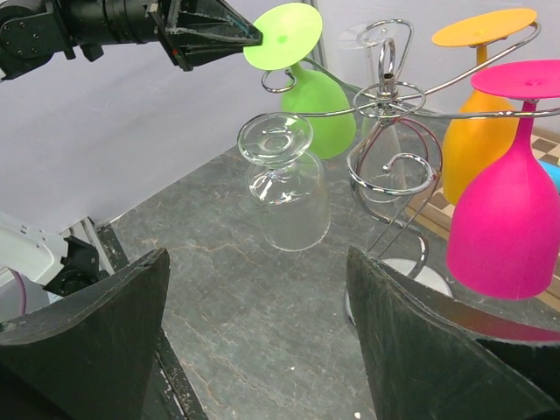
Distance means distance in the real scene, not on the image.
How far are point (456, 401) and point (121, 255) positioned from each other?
76.2 cm

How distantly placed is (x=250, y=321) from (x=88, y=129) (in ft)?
1.781

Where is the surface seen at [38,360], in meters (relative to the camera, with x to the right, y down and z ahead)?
(-0.040, 0.025, 0.060)

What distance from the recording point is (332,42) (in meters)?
0.982

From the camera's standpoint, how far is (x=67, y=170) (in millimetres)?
795

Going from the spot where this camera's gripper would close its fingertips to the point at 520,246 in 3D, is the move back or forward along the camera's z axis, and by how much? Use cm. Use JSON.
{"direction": "forward", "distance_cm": 13.9}

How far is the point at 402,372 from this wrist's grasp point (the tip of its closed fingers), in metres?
0.072

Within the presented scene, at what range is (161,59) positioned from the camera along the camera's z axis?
80.6cm

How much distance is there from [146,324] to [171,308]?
0.535m

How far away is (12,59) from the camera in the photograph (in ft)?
1.182

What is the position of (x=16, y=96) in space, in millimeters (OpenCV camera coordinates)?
(-495, -213, 677)

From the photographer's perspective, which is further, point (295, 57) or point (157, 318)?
point (295, 57)

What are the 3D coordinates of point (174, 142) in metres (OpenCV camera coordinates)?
(-0.260, -0.166, 0.916)

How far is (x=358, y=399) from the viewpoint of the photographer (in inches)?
17.91

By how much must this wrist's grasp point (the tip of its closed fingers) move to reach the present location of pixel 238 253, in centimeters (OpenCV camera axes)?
(-6.6, 5.9, 52.1)

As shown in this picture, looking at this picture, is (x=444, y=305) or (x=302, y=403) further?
(x=302, y=403)

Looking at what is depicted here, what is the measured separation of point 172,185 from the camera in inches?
34.48

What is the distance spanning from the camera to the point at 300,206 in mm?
308

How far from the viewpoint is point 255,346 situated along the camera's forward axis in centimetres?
53.4

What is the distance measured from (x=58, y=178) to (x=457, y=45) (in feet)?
2.590

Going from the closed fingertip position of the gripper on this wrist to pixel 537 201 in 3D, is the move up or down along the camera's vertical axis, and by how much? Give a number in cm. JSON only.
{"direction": "up", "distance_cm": 2.4}

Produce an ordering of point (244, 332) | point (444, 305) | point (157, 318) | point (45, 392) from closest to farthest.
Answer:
point (45, 392) → point (444, 305) → point (157, 318) → point (244, 332)

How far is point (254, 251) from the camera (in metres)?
0.667

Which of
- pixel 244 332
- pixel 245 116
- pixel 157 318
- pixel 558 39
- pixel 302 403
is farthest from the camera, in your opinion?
pixel 245 116

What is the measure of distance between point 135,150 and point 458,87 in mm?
709

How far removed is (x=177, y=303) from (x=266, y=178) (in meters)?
0.399

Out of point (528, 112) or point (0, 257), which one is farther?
point (0, 257)
